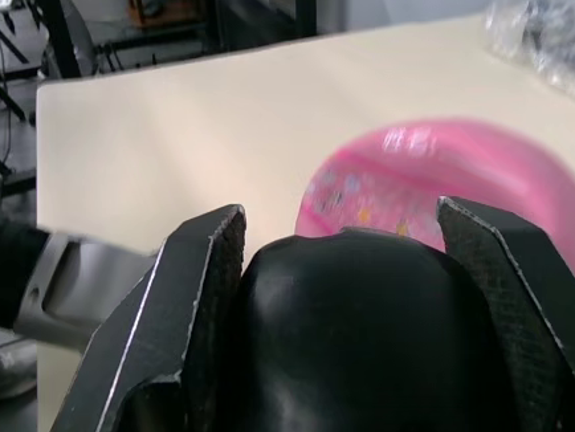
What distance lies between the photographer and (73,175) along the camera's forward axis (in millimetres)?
538

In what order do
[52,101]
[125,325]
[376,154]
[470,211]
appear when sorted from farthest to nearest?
[52,101], [376,154], [470,211], [125,325]

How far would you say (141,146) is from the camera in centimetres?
57.9

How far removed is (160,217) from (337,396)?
0.433m

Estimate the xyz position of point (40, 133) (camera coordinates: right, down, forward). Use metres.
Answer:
(-0.298, -0.099, 0.613)

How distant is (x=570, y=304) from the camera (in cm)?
6.2

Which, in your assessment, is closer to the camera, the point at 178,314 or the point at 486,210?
the point at 178,314

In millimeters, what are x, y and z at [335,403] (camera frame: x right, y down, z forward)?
(6, 23, 64)

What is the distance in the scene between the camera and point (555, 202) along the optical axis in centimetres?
24.7

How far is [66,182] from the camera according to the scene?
530 mm

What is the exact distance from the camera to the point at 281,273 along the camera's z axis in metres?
0.078

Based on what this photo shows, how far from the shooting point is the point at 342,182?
29.7cm

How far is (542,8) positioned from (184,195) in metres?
0.565

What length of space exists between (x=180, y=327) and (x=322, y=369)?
0.019 meters

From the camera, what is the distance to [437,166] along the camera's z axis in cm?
26.5

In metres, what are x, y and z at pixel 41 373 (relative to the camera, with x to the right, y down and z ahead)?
(-0.162, 0.103, 0.343)

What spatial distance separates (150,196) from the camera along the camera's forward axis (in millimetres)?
505

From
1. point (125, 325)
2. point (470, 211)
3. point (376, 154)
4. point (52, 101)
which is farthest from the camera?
point (52, 101)

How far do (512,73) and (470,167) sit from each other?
0.525 meters

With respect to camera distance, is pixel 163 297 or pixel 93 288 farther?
pixel 93 288

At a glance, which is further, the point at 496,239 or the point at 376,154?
the point at 376,154
